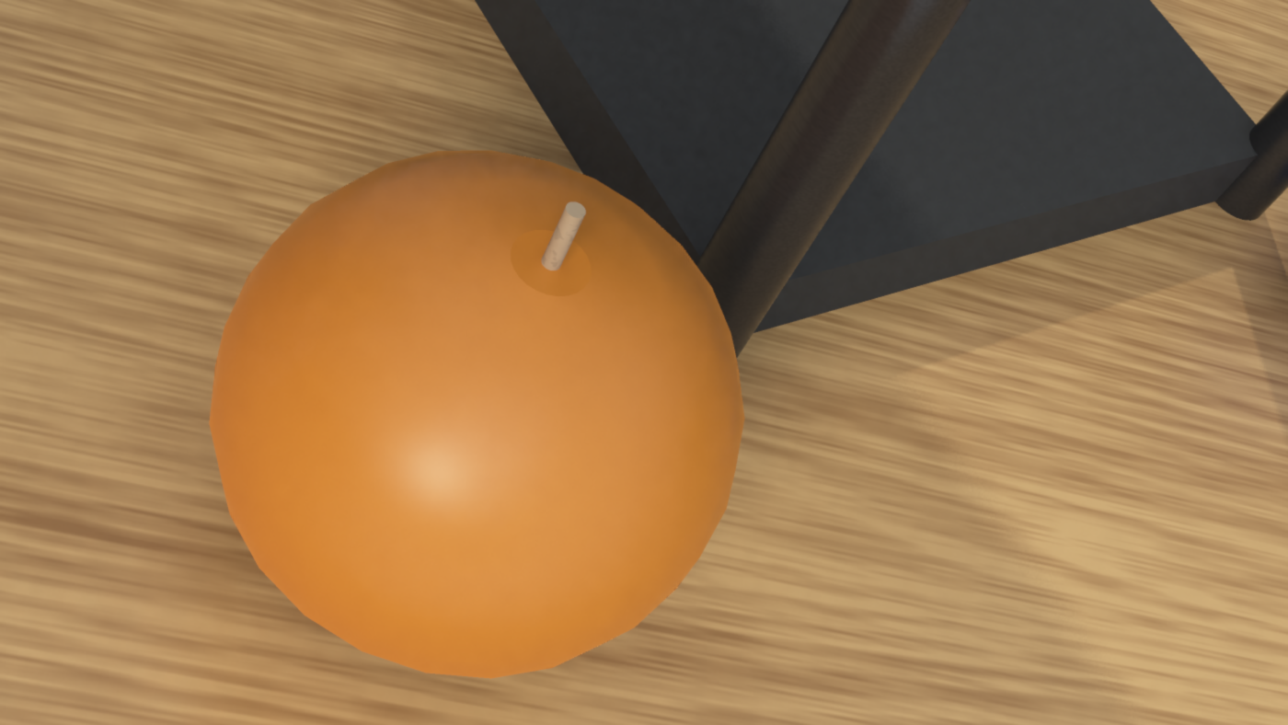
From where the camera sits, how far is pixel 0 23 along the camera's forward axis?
0.282 m

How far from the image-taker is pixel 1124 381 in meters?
0.326

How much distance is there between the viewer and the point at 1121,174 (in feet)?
1.112

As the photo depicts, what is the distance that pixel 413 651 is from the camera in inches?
8.18

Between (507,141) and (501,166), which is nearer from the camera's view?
(501,166)

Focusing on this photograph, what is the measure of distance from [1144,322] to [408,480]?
0.198 metres

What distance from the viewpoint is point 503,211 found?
0.674ft

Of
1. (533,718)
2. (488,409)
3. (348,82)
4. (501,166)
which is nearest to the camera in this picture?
(488,409)

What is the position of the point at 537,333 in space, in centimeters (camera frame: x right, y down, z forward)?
(-1.3, -0.3, 19.6)

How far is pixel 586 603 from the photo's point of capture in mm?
204

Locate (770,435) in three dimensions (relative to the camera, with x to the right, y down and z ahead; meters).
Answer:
(0.022, 0.013, 0.287)

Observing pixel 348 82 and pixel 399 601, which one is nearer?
pixel 399 601

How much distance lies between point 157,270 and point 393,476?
91 mm

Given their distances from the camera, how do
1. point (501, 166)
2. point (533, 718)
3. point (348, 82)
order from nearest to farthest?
point (501, 166)
point (533, 718)
point (348, 82)

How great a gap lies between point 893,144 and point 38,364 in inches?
6.45

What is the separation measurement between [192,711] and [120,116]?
4.30 inches

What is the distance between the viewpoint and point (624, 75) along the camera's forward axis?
0.999 feet

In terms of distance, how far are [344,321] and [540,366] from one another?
0.024m

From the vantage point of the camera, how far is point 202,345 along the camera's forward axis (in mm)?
258

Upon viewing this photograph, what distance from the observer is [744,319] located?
0.899 feet

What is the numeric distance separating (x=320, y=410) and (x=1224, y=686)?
177 mm

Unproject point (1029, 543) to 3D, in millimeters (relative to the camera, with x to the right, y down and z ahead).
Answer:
(69, 32, 293)

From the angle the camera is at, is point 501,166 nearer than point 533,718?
Yes
